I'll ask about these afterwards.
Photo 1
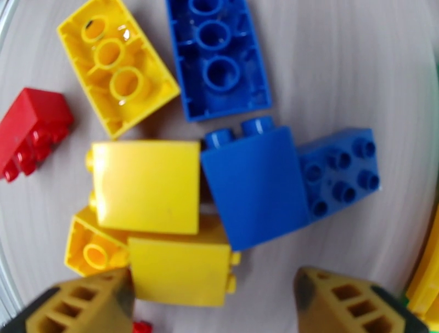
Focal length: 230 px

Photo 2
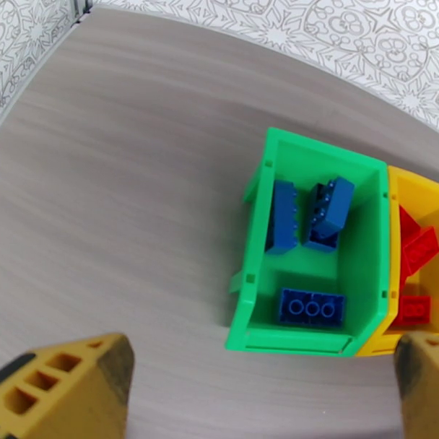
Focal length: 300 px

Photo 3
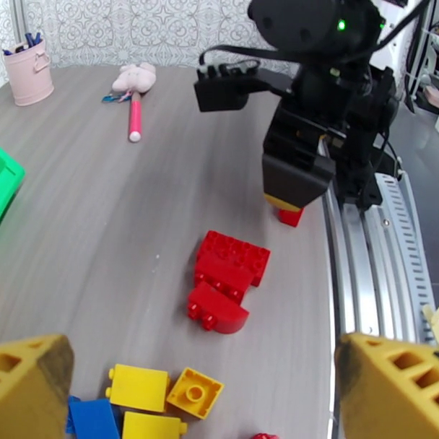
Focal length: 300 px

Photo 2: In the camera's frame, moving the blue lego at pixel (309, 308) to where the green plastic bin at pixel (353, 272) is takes 0.042m to the right, 0.033m up and 0.003m forward.
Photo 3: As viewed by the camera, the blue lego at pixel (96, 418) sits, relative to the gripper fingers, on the left.
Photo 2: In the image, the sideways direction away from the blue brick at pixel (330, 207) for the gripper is left.
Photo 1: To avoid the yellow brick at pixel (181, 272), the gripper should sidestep right.
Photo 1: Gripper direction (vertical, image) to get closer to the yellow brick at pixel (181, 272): up.
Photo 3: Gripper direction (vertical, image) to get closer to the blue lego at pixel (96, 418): down.
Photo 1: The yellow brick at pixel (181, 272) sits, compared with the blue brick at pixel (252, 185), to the left in the photo.
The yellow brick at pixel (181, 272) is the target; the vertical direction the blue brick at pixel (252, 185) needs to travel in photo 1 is down.
